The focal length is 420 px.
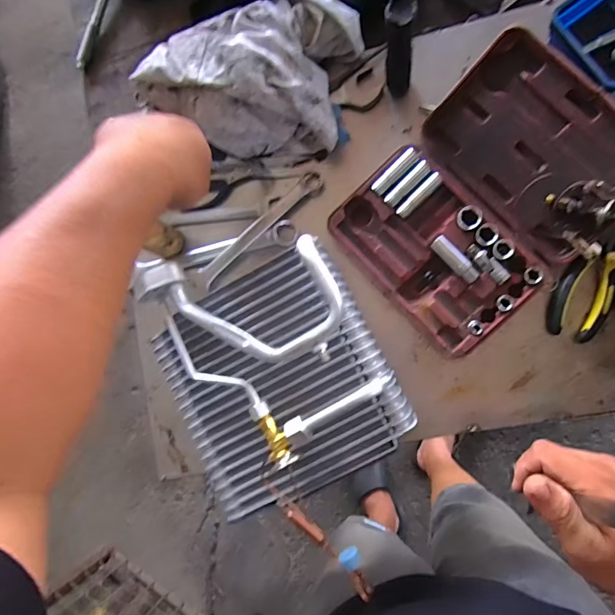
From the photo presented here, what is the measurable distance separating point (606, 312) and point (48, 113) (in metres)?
1.859

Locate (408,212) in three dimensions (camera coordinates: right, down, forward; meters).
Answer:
(0.121, -0.113, 0.504)

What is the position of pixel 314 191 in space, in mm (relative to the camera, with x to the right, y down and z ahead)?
(10, -151, 557)

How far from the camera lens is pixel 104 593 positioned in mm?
1204

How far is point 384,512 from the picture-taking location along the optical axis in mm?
1150

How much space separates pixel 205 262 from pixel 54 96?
145.6 cm

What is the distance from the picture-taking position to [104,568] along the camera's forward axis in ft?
4.150

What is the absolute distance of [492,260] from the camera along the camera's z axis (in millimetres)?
479

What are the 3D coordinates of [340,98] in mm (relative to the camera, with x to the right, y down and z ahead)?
(43, -265, 541)

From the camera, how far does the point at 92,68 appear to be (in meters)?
0.691

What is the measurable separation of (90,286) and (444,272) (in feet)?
1.284

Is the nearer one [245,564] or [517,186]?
[517,186]

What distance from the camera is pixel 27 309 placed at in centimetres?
24.7

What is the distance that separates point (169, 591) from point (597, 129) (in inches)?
61.43

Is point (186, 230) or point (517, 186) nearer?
point (517, 186)

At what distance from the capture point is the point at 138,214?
0.318 m

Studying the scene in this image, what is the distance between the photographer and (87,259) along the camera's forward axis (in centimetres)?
27.6

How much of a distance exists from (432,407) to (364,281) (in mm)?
178

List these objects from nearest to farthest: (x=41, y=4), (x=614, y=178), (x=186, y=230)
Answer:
1. (x=614, y=178)
2. (x=186, y=230)
3. (x=41, y=4)

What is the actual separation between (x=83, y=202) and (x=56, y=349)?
95mm

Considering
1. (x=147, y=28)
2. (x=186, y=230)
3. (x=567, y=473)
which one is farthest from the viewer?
(x=147, y=28)

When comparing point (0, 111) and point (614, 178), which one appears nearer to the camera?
point (614, 178)

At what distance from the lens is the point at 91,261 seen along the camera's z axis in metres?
0.279
